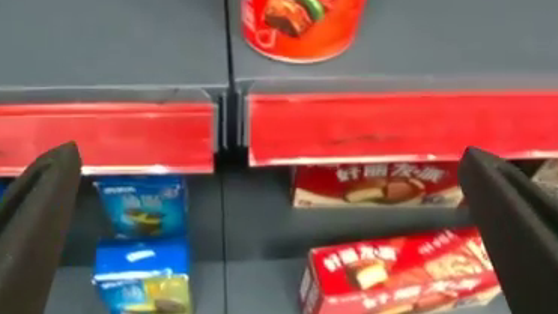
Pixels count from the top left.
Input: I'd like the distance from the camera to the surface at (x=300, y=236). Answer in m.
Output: 0.646 m
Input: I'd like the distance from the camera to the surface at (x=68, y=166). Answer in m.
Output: 0.110 m
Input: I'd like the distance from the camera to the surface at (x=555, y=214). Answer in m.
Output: 0.101 m
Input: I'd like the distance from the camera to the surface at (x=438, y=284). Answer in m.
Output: 0.532 m
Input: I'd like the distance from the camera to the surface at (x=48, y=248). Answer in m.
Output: 0.097 m
